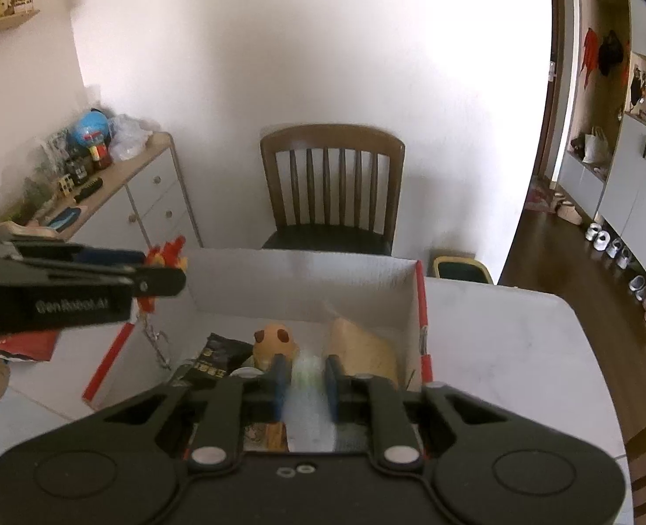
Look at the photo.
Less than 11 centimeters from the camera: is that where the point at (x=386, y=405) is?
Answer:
Yes
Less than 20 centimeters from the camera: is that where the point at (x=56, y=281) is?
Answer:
Yes
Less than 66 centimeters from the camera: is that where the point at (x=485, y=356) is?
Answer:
Yes
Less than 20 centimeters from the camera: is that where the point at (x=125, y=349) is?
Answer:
No
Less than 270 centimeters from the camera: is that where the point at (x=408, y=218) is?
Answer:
Yes
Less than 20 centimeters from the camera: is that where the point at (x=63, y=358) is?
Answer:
No
